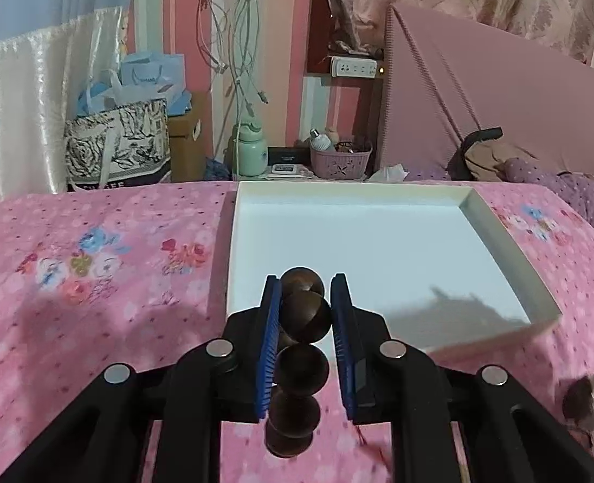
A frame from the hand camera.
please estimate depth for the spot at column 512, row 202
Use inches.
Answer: roughly 18.3 inches
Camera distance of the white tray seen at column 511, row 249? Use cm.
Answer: roughly 34.9 centimetres
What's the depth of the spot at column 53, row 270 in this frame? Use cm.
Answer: roughly 28.3 centimetres
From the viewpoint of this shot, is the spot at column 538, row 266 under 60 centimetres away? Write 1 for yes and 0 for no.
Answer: 1
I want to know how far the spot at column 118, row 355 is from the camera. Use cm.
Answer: roughly 24.5 centimetres
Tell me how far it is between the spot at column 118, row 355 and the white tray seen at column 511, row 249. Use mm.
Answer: roughly 432 millimetres
